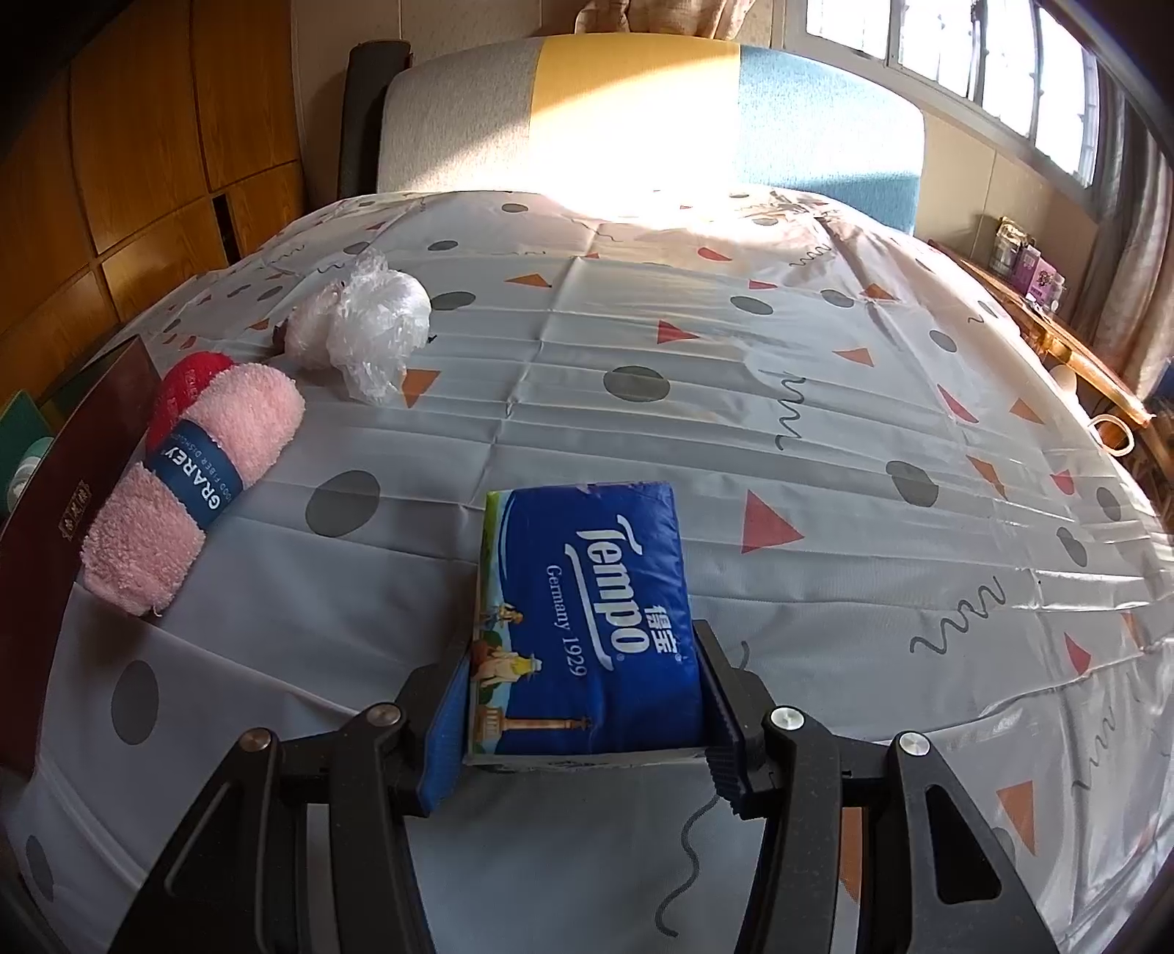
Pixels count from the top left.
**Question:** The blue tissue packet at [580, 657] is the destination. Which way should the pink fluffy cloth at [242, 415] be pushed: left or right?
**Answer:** right

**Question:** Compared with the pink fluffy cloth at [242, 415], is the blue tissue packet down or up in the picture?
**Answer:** down

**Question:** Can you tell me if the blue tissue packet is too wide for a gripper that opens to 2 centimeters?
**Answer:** yes

